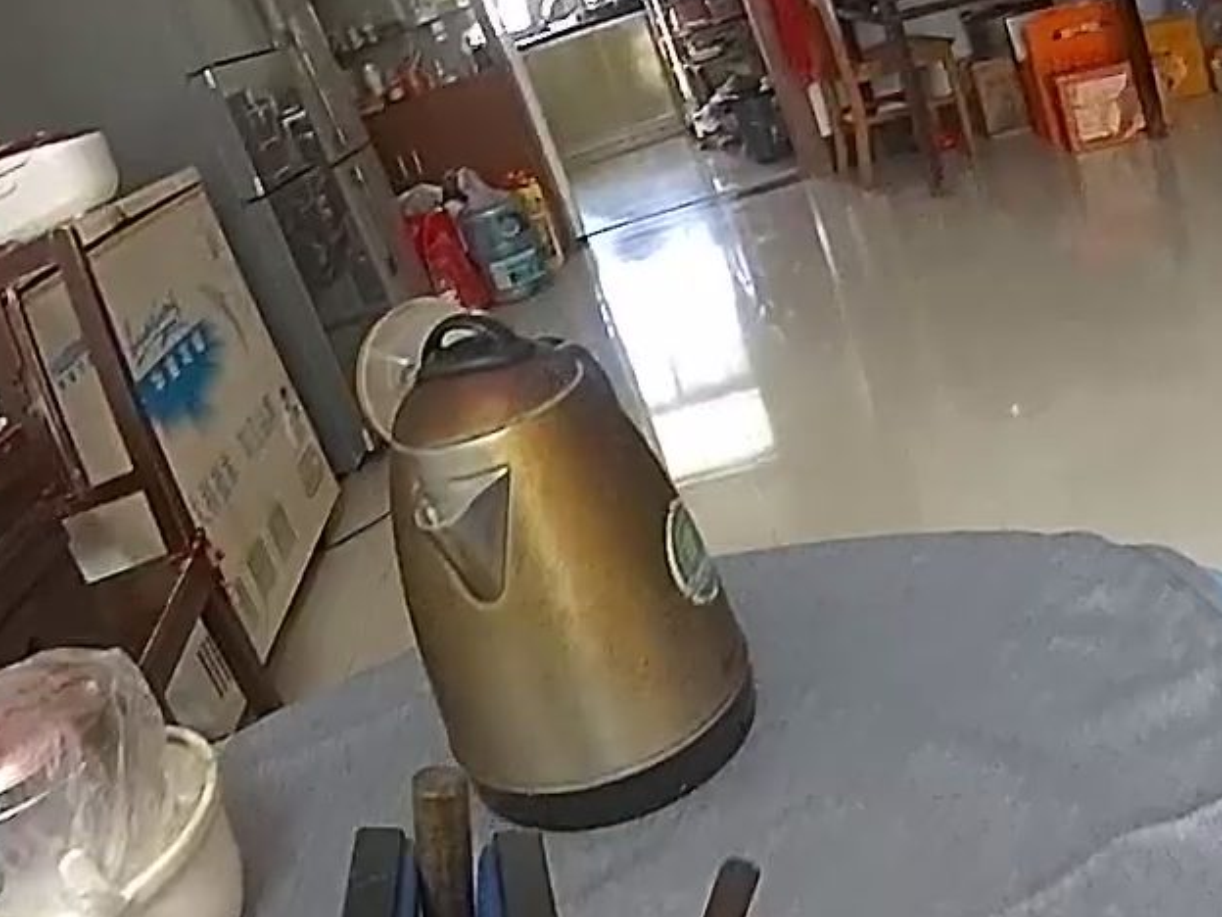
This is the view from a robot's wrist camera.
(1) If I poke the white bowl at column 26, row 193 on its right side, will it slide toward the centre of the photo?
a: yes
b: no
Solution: b
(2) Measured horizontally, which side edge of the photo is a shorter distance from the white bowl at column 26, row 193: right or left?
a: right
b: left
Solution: b
